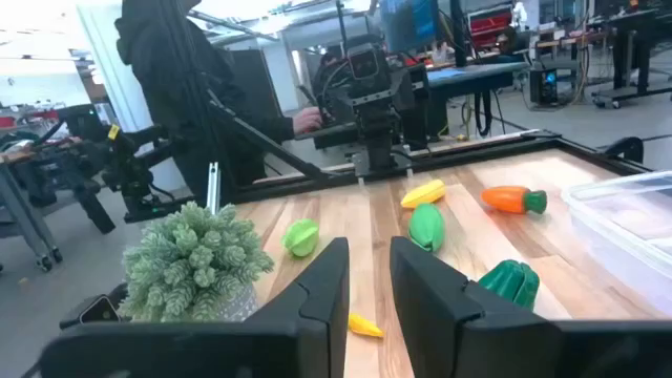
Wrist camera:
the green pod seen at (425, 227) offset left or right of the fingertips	10.3 centimetres right
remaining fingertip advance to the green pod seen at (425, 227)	30.3 centimetres
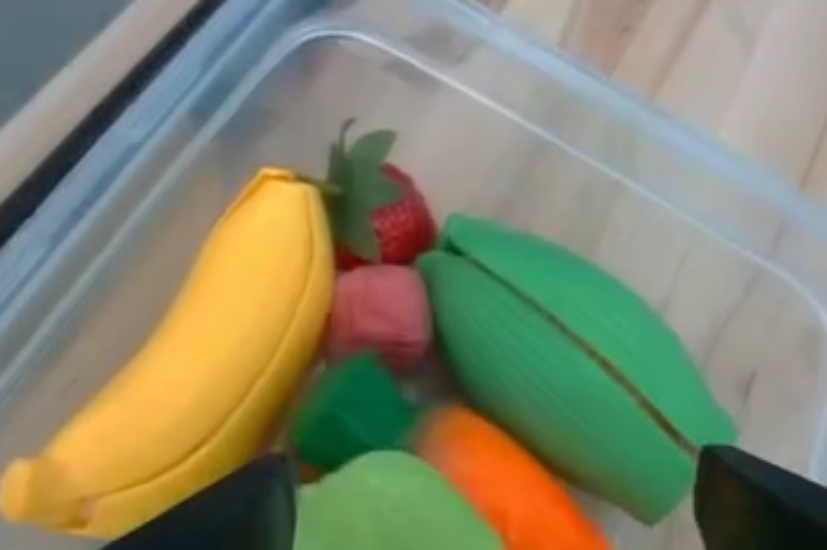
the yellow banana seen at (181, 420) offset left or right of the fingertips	6.0 centimetres left
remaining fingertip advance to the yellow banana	4.9 centimetres
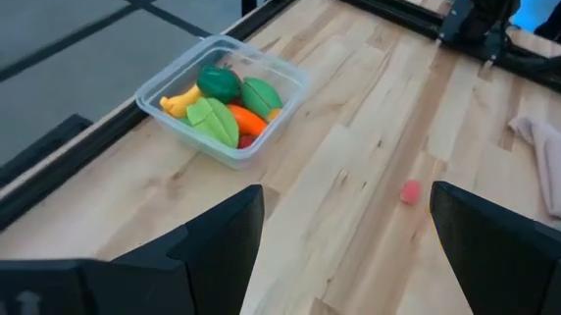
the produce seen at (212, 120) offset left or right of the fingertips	13.5 centimetres left
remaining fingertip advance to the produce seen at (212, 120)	26.7 centimetres
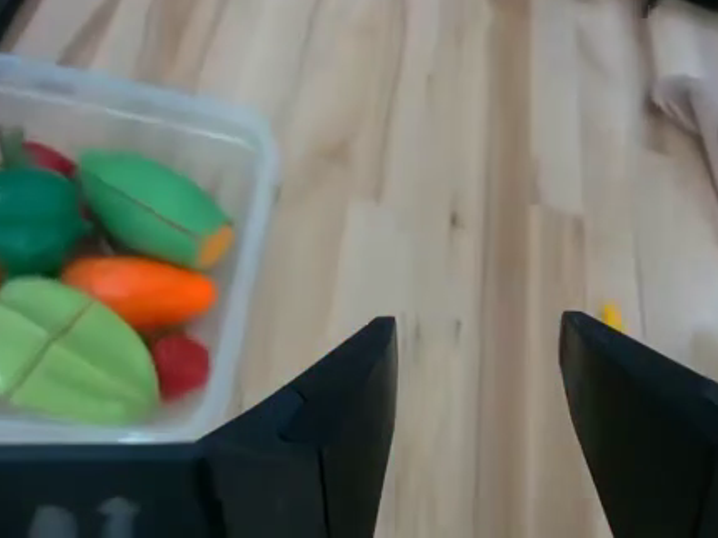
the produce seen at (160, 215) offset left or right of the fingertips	14.3 centimetres left
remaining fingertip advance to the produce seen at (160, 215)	15.9 centimetres
